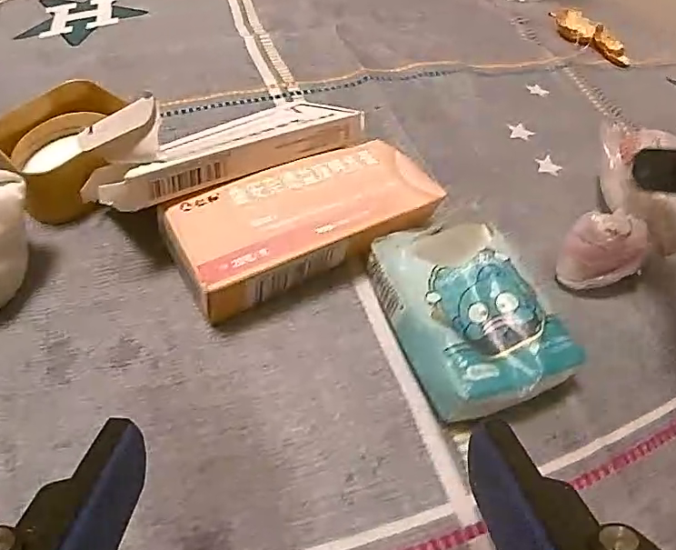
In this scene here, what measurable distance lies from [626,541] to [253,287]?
0.149 m

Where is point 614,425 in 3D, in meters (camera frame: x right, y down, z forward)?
(0.105, 0.056, 0.187)

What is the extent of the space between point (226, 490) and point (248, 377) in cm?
4.1

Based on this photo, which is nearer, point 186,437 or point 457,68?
point 186,437

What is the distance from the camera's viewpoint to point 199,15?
0.365 meters

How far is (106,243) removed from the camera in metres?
0.221

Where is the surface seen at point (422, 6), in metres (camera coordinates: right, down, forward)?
(0.069, -0.210, 0.400)

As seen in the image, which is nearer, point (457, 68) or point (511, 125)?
point (511, 125)

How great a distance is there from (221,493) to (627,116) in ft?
1.095

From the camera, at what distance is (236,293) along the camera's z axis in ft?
0.629

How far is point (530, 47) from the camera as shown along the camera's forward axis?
373mm

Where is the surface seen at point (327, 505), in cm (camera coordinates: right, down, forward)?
(-0.3, 7.1, 16.2)

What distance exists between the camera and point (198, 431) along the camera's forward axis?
6.84 inches

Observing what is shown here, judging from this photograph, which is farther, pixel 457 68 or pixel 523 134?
pixel 457 68

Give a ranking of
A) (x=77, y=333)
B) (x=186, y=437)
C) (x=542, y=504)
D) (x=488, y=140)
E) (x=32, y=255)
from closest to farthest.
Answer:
1. (x=542, y=504)
2. (x=186, y=437)
3. (x=77, y=333)
4. (x=32, y=255)
5. (x=488, y=140)

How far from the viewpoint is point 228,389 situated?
0.185m

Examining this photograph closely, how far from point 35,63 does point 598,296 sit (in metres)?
0.362

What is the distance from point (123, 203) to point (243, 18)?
0.774 feet

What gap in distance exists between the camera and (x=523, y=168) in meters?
0.278

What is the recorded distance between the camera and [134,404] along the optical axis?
177mm

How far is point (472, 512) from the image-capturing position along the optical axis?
163mm

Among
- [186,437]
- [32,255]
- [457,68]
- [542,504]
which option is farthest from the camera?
[457,68]

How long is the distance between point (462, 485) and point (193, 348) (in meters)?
0.104
